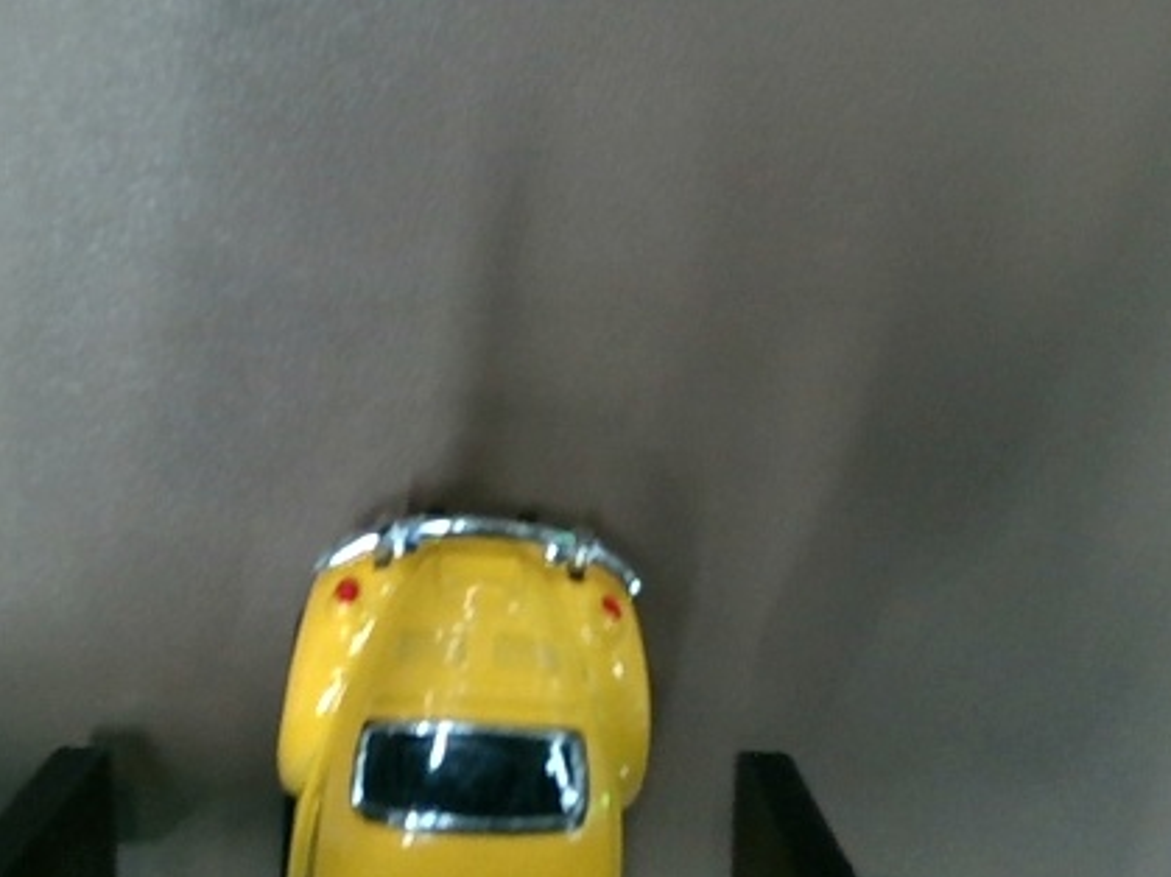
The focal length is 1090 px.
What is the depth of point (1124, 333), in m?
0.146
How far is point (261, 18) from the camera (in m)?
0.132
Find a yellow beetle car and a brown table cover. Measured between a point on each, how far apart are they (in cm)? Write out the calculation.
Yellow beetle car: at (465, 789), depth ≈ 12.1 cm
Brown table cover: at (490, 104), depth ≈ 13.5 cm
Gap in the image plane ≈ 8.0 cm
Depth gap = 13.5 - 12.1 = 1.4 cm
Distance = sqrt(gap in the image plane^2 + depth gap^2) = sqrt(8.0^2 + 1.4^2) = 8.1 cm
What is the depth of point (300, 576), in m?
0.146
